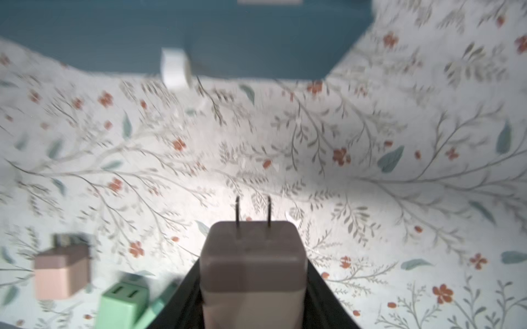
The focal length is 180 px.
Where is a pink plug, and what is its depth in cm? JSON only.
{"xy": [61, 271], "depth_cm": 19.1}
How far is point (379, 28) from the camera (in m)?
0.20
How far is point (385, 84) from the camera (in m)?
0.20
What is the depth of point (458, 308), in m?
0.19
